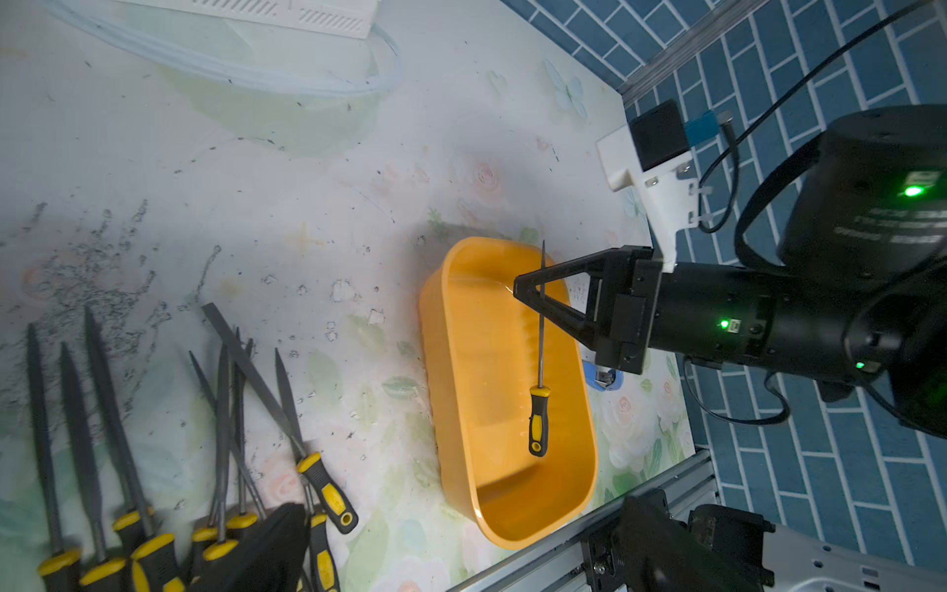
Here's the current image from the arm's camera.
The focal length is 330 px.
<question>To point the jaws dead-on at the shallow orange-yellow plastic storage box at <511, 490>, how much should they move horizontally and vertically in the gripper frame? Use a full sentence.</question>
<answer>It's 0.047 m right and 0.217 m down in the gripper's frame.</answer>
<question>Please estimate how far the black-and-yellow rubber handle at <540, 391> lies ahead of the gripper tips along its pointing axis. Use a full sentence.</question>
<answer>Projected onto the approach axis, the distance from the fingertips to the black-and-yellow rubber handle at <540, 391> comes to 0.167 m.</answer>
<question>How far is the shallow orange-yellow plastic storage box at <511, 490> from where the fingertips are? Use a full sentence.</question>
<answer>The distance from the fingertips to the shallow orange-yellow plastic storage box is 0.276 m.</answer>
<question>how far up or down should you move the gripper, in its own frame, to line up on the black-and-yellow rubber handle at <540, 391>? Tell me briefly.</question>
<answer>Move 0.102 m down.</answer>
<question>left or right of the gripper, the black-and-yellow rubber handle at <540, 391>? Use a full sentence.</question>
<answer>Relative to the end effector, the black-and-yellow rubber handle at <540, 391> falls on the right.</answer>
